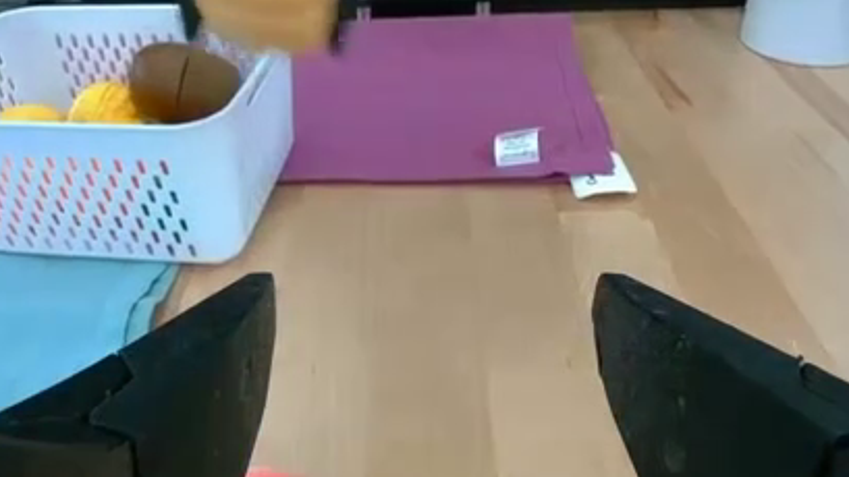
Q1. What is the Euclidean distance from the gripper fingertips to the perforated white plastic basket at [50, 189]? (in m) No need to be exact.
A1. 0.26m

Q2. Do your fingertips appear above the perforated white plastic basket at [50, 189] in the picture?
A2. no

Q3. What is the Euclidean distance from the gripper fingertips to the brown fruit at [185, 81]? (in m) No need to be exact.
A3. 0.30m

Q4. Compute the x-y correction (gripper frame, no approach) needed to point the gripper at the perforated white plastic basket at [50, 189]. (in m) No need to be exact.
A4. left 0.16m / down 0.05m

